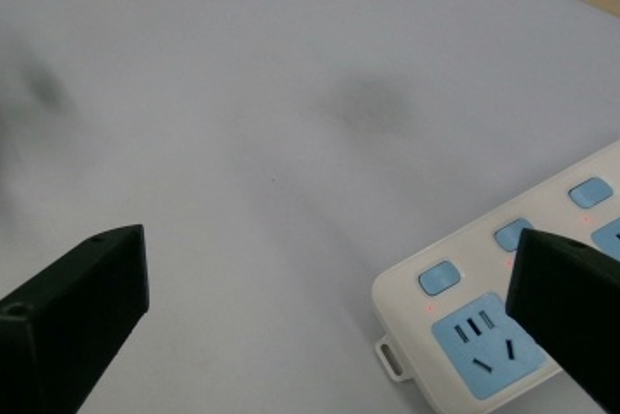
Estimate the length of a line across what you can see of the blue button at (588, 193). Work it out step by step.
Actual span ≈ 1.8 cm
Edge pixels: (575, 202), (606, 183)
Apparent span = √((606 − 575)² + (202 − 183)²) = 36 px
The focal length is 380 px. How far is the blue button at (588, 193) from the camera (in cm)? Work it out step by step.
Depth = focal length × actual span ÷ apparent span = 380 × 1.8 ÷ 36 = 19.0 cm
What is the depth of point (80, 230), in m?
0.263
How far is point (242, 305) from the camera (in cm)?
21.7
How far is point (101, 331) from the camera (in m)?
0.073
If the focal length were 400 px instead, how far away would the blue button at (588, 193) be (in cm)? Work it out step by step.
Depth = focal length × actual span ÷ apparent span = 400 × 1.8 ÷ 36 = 20.0 cm
